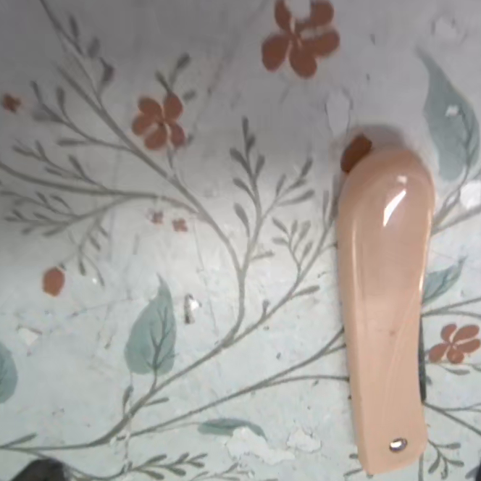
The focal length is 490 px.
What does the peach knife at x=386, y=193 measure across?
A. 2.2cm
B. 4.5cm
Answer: A
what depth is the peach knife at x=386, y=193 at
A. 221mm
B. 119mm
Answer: B
